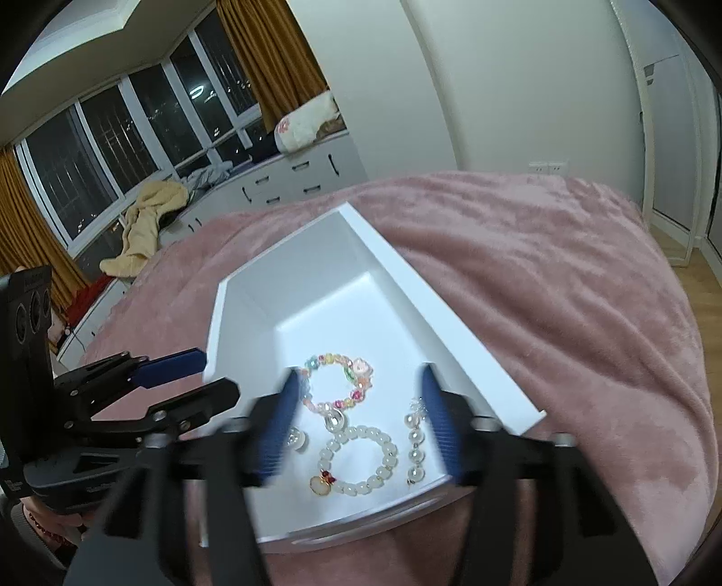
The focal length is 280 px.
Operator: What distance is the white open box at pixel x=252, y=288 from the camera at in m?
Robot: about 0.321 m
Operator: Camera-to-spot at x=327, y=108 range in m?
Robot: about 1.166 m
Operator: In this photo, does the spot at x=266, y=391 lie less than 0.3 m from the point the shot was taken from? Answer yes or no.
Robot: yes
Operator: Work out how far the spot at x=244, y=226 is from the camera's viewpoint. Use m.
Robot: about 0.703 m
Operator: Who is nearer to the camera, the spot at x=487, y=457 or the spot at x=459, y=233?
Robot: the spot at x=487, y=457
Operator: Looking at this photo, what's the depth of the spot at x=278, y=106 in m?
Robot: about 1.674 m
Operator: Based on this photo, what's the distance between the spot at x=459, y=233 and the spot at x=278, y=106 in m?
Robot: about 2.100 m
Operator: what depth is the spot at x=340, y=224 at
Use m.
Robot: about 0.310 m
